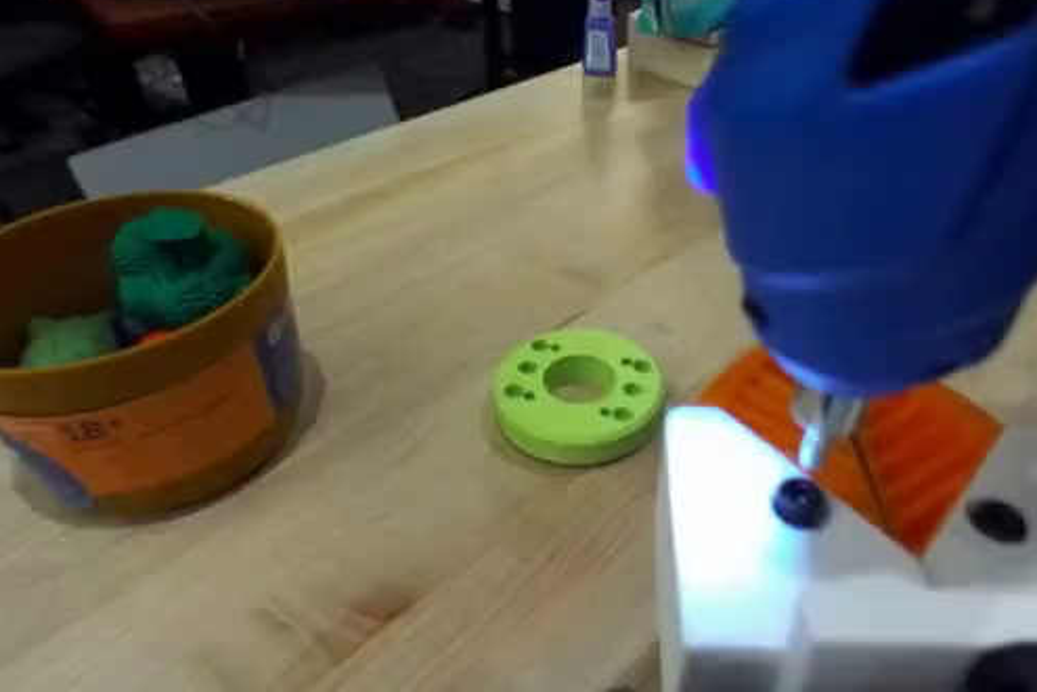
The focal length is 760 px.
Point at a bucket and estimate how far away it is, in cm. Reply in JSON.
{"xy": [139, 426], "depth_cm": 30.5}
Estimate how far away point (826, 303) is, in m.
0.111
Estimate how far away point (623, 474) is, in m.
0.375
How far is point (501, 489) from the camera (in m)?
0.366
